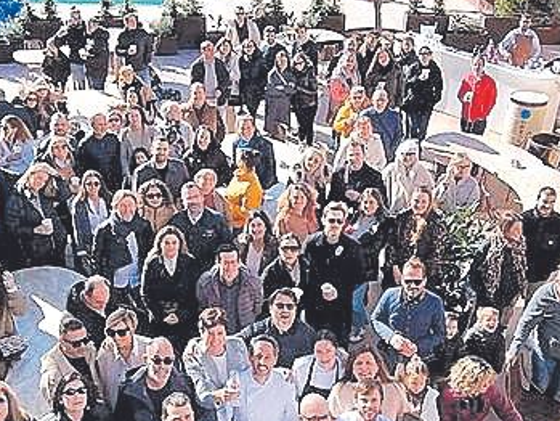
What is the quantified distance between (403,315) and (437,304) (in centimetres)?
25

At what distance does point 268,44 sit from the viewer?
40.7ft

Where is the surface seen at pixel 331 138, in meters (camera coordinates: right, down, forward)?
(0.73, -1.00, 11.19)

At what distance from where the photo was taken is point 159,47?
1693cm

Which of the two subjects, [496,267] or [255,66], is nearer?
[496,267]

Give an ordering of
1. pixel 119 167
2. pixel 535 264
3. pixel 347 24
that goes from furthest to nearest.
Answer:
pixel 347 24 > pixel 119 167 > pixel 535 264

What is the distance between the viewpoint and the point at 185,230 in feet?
20.7

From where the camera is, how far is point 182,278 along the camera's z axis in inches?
234

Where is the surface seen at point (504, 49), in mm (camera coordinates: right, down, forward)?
(4016, -2865, 14232)

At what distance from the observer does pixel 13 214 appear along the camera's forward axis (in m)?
6.93

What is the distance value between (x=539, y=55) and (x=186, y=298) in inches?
462

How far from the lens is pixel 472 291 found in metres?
6.43

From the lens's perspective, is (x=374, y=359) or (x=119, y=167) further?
(x=119, y=167)

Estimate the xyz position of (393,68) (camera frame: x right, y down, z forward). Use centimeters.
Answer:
(165, -205, 1150)

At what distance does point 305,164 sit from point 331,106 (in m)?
4.05

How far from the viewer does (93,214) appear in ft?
23.1

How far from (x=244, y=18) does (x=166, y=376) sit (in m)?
10.1

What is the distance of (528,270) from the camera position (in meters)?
6.84

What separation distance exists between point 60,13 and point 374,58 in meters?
11.4

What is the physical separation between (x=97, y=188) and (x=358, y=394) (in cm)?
362

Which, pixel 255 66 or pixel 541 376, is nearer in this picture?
pixel 541 376

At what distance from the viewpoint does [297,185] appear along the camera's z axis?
6.60 metres

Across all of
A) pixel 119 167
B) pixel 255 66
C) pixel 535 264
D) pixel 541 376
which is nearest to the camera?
pixel 541 376
